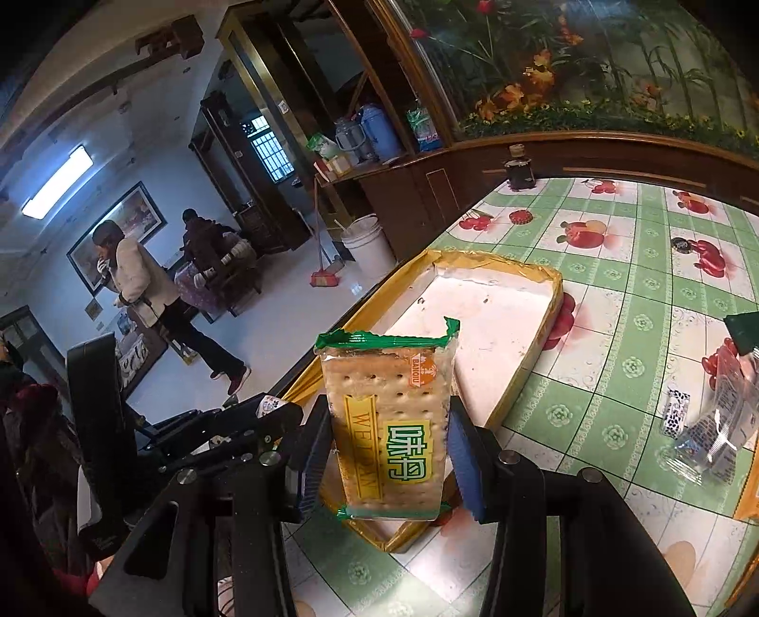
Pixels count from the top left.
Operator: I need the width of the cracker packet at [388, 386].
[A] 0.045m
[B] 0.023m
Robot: [A] 0.045m
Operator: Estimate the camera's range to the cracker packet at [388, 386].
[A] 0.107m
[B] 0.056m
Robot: [A] 0.107m
